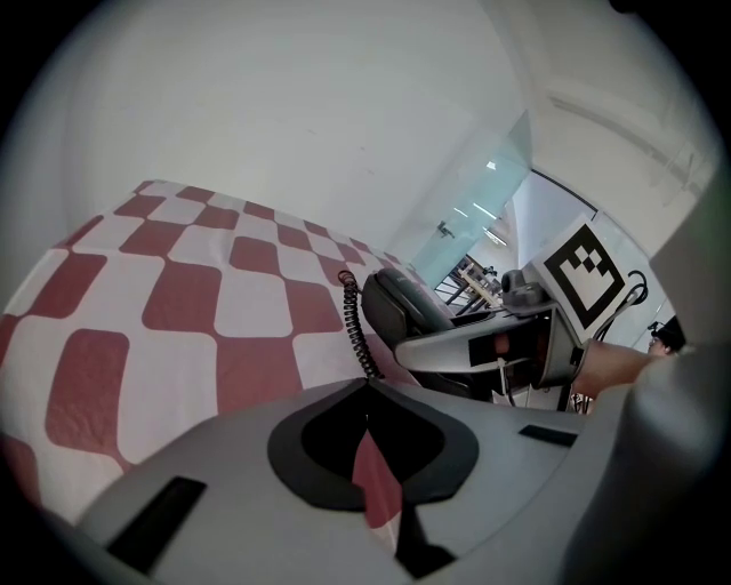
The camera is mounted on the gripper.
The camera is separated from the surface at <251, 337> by 13.3 centimetres.
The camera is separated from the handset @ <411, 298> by 15.3 centimetres.
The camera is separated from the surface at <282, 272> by 21.8 centimetres.
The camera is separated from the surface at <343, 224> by 104.1 centimetres.
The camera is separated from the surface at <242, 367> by 11.1 centimetres.
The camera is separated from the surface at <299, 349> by 15.3 centimetres.
